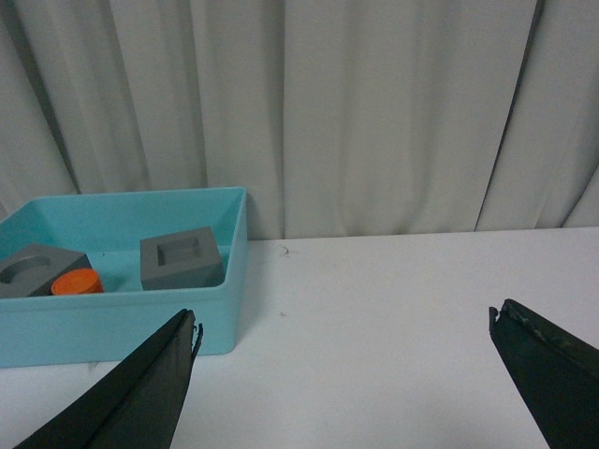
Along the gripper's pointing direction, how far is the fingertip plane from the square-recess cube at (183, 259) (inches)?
11.6 inches more.
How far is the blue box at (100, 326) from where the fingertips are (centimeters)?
Approximately 35.4 centimeters.
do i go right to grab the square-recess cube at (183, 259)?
no
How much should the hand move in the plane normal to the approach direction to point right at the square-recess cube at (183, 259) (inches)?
It's 5.9 inches to the left and 7.4 inches down.
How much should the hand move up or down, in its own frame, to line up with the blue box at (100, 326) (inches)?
The gripper's vertical error to the blue box at (100, 326), expressed in its own frame, is 8.0 inches down.
